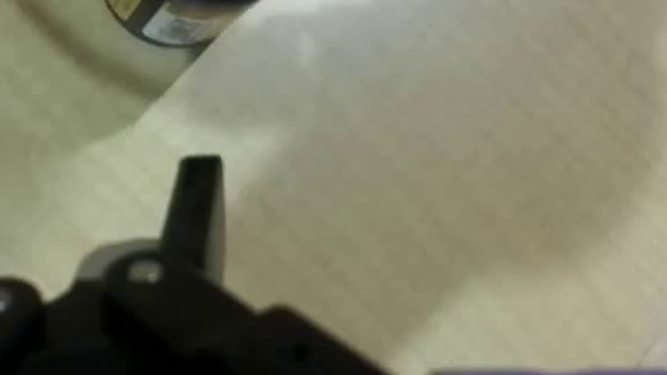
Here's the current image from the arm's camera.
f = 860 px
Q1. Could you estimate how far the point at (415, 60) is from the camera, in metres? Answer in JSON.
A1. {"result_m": 0.304}

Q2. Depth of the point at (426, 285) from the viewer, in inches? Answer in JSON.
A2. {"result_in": 12.0}

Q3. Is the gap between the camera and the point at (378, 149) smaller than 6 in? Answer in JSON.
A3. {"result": false}

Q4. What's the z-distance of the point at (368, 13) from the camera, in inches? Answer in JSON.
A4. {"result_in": 11.7}

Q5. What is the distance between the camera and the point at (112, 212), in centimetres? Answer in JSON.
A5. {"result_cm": 26.6}

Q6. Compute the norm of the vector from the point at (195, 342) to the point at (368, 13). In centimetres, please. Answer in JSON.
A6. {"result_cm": 21.7}

